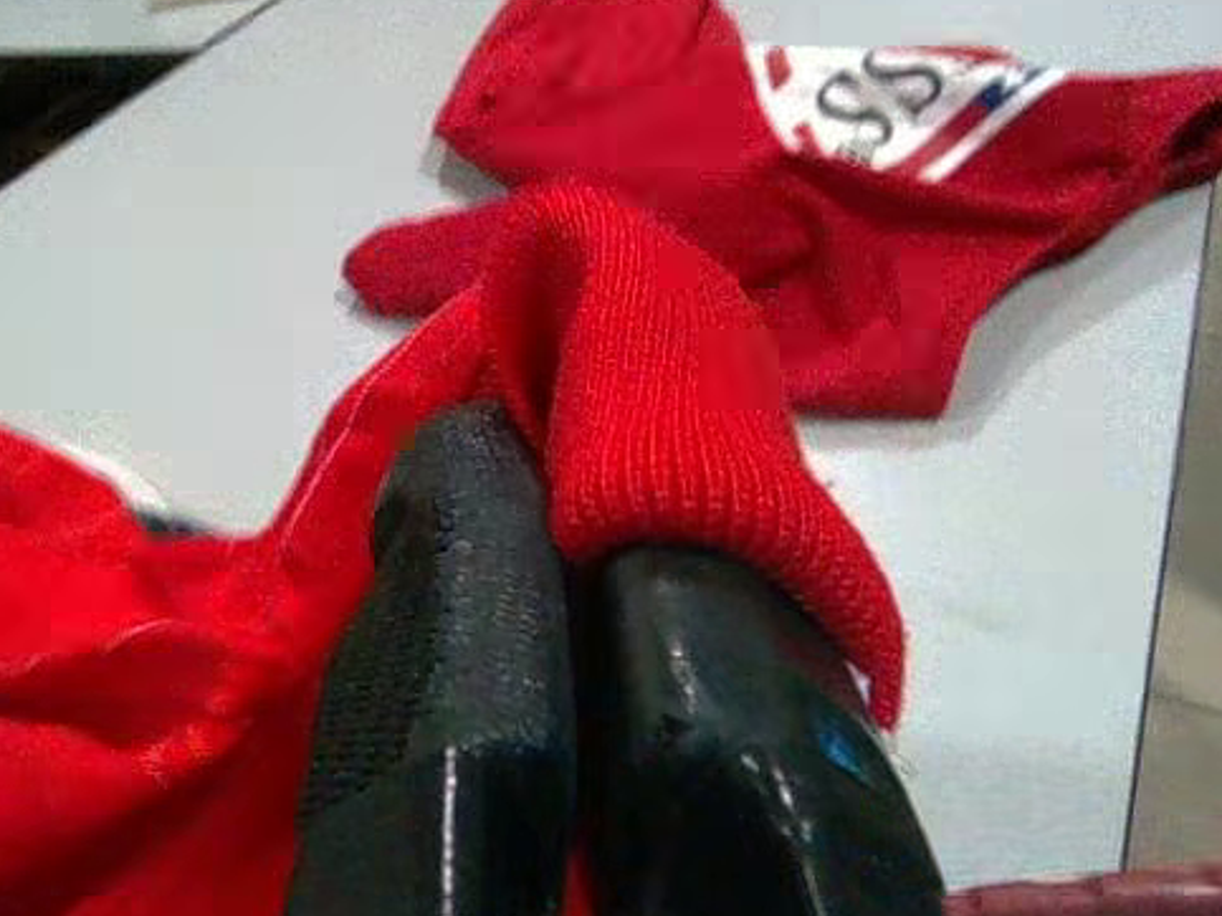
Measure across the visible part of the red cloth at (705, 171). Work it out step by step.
Real size ≈ 32.8 cm
Opposite edges: (438, 119), (1084, 246)
Apparent size = √((1084 - 438)² + (246 - 119)²) = 658 px
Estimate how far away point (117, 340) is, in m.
0.523
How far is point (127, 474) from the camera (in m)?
0.431
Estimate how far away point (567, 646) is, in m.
0.062
